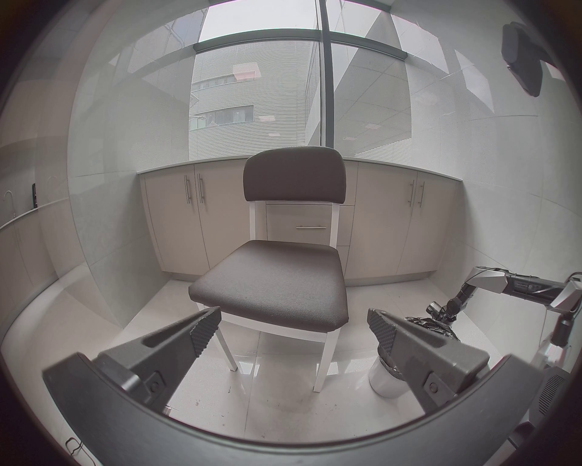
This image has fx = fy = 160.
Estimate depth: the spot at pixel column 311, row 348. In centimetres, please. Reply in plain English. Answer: The distance from the camera to the spot at pixel column 311, row 348 is 59.9 cm.
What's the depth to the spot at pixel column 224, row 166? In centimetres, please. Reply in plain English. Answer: The camera is separated from the spot at pixel column 224, row 166 by 68.6 cm.
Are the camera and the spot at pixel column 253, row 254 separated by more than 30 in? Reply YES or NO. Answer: NO
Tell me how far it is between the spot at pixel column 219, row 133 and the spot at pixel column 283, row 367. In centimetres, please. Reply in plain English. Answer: The spot at pixel column 283, row 367 lies at a distance from the spot at pixel column 219, row 133 of about 158.3 cm.
